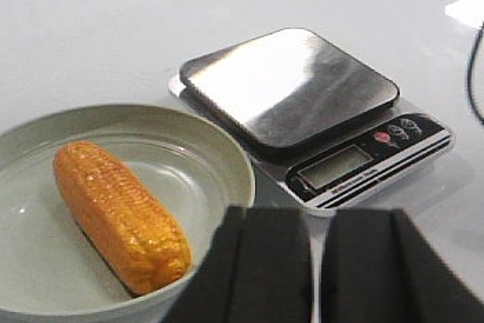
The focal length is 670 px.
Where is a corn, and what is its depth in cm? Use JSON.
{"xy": [133, 231], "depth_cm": 38.6}
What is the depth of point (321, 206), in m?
0.444
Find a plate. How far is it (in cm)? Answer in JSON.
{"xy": [7, 243], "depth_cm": 42.0}
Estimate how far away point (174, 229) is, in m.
0.387
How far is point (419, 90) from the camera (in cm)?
61.5
